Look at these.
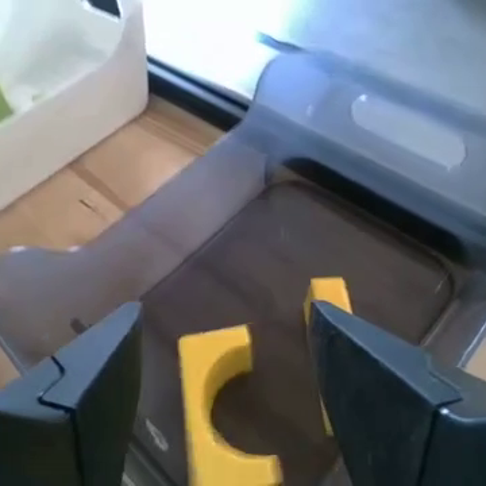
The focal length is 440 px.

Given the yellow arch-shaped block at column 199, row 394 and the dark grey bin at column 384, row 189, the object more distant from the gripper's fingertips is the dark grey bin.
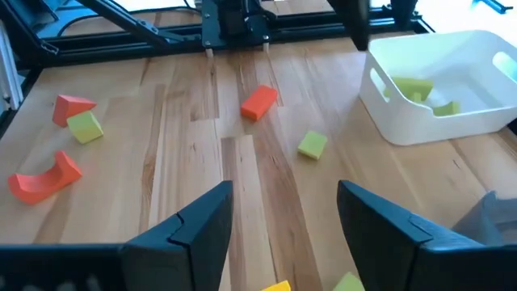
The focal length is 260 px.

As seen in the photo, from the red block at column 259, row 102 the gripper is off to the right.
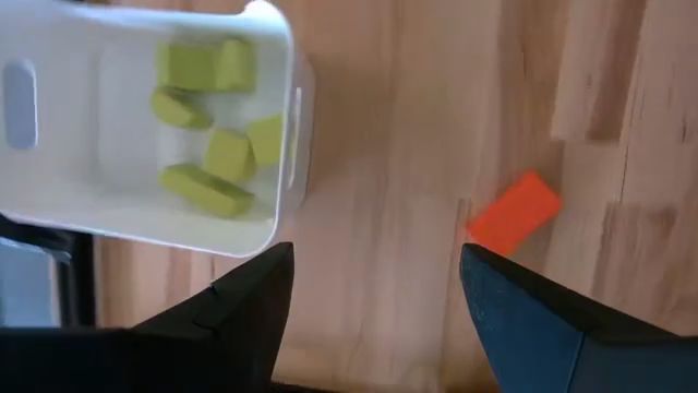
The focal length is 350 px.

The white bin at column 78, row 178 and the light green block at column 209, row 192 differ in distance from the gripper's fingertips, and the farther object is the white bin.
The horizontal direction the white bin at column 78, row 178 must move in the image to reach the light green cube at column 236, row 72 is right.
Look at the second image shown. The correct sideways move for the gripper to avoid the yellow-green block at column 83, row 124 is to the right.
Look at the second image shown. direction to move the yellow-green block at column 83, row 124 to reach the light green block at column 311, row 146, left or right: right
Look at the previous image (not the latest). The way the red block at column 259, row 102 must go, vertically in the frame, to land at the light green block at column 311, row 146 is down.
